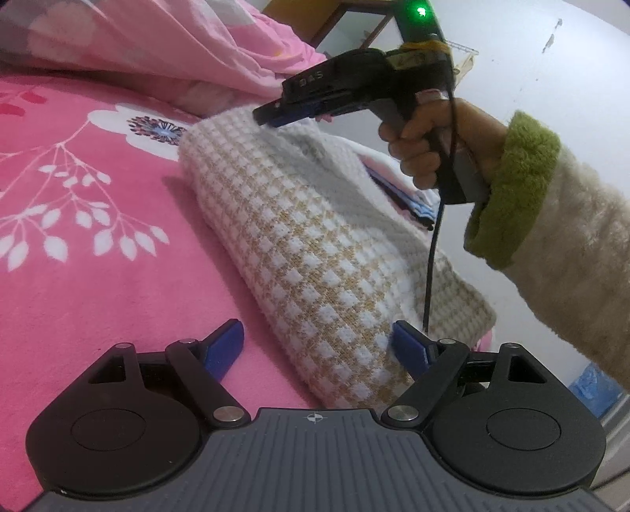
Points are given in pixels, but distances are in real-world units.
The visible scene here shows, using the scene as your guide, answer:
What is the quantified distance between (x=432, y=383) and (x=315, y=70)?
0.680 ft

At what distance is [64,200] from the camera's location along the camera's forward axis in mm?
133

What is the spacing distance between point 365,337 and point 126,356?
10.4 centimetres

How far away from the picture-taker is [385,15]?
1665 millimetres

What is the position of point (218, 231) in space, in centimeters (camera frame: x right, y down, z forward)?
(-6.6, -2.2, 19.3)

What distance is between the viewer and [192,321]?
0.446 ft

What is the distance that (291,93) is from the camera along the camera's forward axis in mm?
206

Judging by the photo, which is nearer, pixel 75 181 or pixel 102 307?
pixel 102 307

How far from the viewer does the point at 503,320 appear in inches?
43.48

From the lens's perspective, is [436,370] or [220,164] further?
[220,164]

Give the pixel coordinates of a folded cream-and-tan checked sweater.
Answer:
[315, 256]

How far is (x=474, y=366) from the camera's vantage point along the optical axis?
81 millimetres

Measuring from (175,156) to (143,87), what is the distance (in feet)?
0.917

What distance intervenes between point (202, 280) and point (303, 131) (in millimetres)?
175

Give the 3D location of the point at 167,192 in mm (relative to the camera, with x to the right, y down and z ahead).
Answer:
(-129, -62, 230)

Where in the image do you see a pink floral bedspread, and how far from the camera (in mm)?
[99,276], 116 mm

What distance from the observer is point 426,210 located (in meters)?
0.591

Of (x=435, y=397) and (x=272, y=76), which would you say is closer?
(x=435, y=397)

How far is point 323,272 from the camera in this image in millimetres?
151
